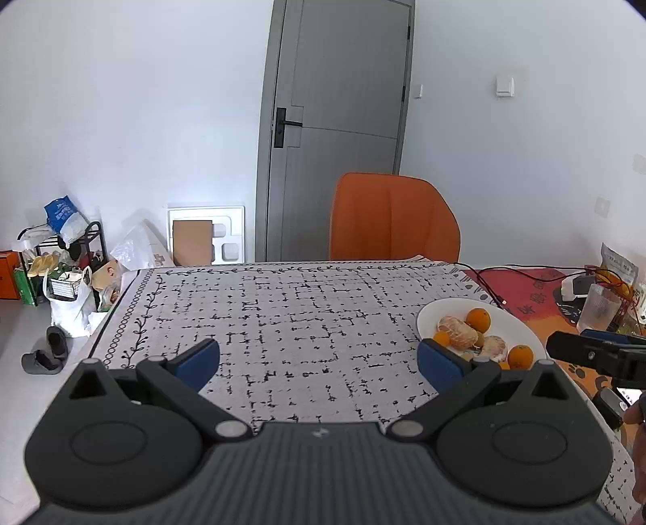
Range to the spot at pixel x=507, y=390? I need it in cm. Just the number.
8

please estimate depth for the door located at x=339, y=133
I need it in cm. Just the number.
165

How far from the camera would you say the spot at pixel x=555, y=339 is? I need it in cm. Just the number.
17

